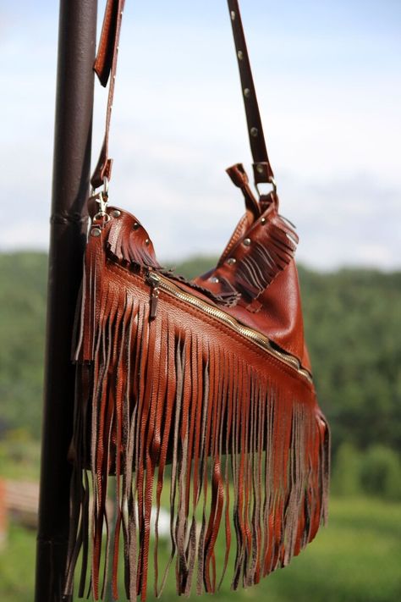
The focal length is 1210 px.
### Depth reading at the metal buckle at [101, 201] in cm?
124 centimeters

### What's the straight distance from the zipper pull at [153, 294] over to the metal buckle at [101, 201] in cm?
11 centimeters

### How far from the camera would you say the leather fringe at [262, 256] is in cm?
145 centimeters

